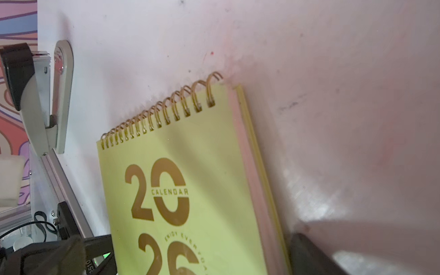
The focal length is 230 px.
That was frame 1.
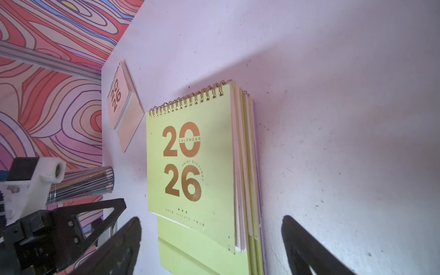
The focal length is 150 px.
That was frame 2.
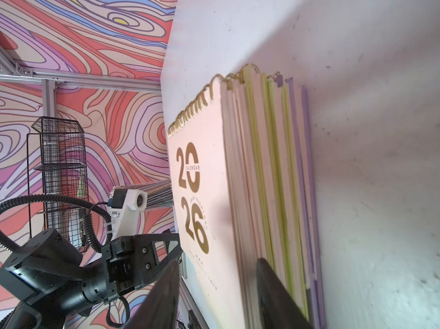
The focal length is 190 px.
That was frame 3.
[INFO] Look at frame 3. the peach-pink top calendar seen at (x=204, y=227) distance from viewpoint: 145mm
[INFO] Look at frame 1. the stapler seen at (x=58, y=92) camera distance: 243mm
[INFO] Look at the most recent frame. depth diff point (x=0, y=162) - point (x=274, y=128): 455mm
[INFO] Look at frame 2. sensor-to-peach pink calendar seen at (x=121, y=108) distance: 442mm
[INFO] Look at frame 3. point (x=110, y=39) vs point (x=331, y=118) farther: Point (x=110, y=39)
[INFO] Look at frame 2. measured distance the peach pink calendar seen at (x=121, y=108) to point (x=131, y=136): 86mm
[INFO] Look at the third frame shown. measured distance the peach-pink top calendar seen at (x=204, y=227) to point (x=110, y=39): 646mm
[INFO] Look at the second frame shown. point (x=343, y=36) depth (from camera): 143mm
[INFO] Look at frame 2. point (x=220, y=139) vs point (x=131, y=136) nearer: Point (x=220, y=139)
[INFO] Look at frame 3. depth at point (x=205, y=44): 305mm
